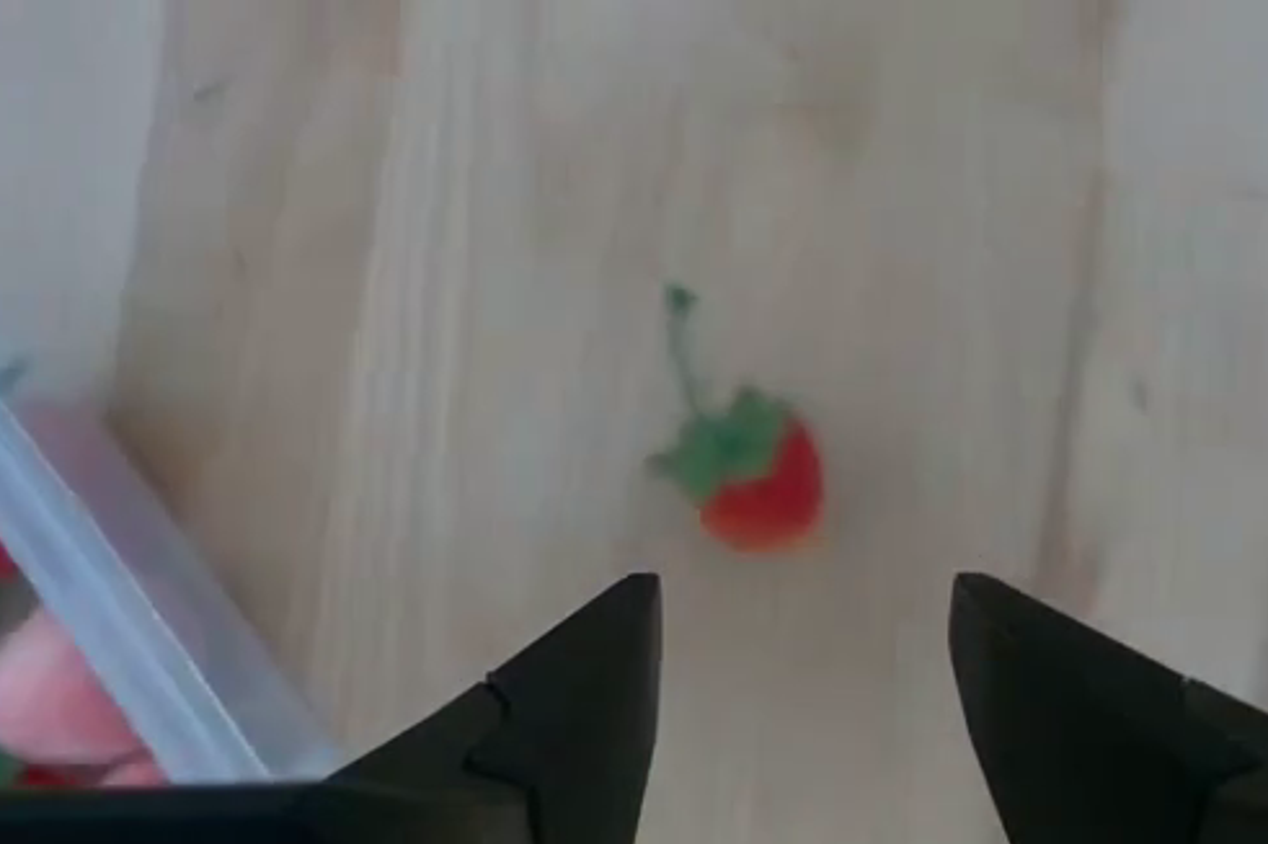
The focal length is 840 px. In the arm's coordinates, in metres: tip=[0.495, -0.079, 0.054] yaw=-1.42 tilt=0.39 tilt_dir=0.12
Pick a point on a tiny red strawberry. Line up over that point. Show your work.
Tiny red strawberry: pixel (763, 483)
Going straight down, the gripper lands at: (787, 581)
Gap right in the picture ≈ -0.005 m
Gap up in the picture ≈ 0.019 m
Picture right, in the arm's axes = (cos(yaw), sin(yaw)) = (cos(-1.42), sin(-1.42)) = (0.150, -0.989)
Picture up, in the arm's axes = (-sin(yaw), cos(yaw)) = (0.989, 0.150)
Move = gap right × picture right + gap up × picture up = -0.005 × (0.150, -0.989) + 0.019 × (0.989, 0.150) = (0.018, 0.008) m
Goal = tip + move = (0.495, -0.079) + (0.018, 0.008) = (0.513, -0.071) m
Distance to move = √(0.018² + 0.008²) = 0.01970 m
Lined up already (within 0.02 m)? 0.01970 < 0.02, so yes
